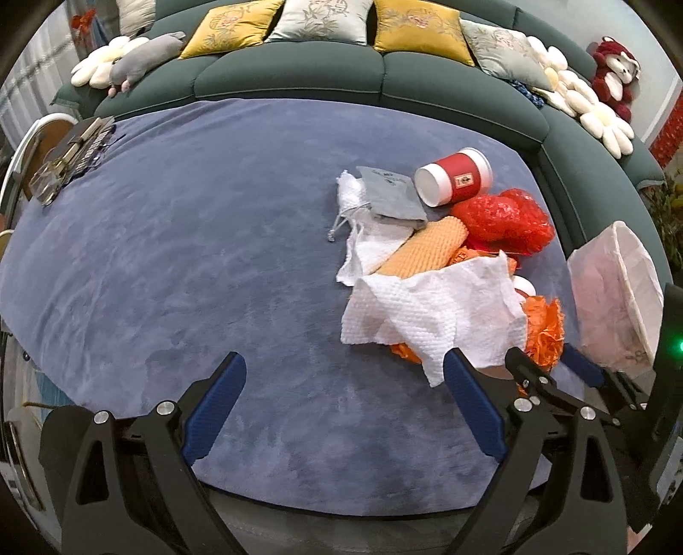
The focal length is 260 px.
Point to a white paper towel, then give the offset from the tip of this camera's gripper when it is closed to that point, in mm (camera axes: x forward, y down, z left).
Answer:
[431,308], offset (58, -11, -67)

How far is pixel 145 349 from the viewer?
20.7 cm

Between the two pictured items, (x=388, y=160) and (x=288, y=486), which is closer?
(x=288, y=486)

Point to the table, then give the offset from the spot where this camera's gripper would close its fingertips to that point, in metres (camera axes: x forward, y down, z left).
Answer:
(171,256), offset (0.126, -0.058, 0.198)

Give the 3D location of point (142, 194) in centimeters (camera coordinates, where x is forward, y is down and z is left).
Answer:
(29.9, -12.5, 30.3)

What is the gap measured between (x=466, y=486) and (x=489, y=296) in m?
0.185

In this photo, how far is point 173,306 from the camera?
0.231 m

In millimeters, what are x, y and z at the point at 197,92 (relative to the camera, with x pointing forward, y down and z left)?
(702, -699, 551)

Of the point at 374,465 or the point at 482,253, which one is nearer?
the point at 374,465

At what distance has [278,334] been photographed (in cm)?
23.0

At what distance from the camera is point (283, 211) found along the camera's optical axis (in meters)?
0.294

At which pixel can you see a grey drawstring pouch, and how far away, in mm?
(392, 194), 287 mm

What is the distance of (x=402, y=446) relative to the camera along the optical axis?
0.190 metres

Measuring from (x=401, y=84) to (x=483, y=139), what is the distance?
18.72 inches

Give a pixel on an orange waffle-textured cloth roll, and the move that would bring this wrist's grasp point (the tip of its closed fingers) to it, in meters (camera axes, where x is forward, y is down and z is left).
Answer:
(427, 251), offset (0.108, -0.058, -0.080)

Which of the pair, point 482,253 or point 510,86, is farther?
point 510,86

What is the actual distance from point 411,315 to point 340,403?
9.8cm

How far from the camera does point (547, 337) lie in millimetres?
154

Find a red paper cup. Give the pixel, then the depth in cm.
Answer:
(454, 177), 27.3 cm

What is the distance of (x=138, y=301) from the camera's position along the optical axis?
0.750 feet

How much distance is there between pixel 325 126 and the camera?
1.248ft

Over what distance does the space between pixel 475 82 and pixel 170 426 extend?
1.140m
